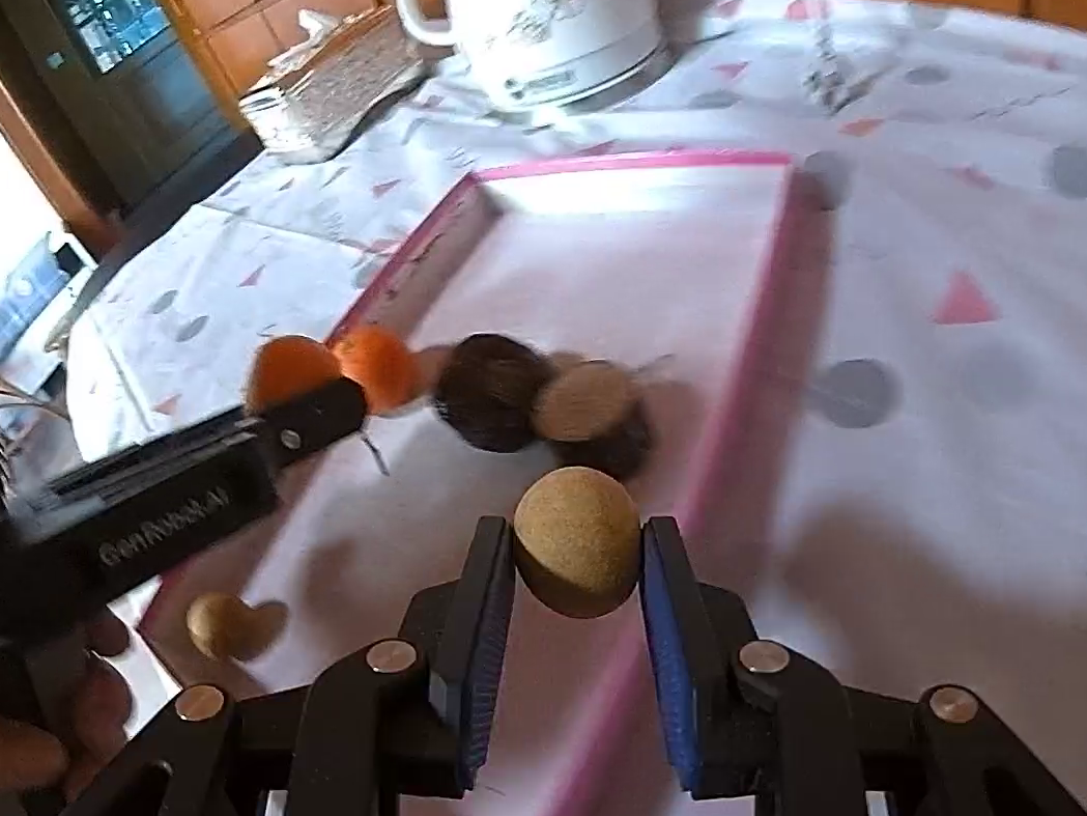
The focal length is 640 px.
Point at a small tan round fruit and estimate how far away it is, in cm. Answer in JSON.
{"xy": [576, 540], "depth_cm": 11.0}
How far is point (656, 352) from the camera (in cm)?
24.8
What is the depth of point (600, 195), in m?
0.322
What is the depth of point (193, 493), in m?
0.115
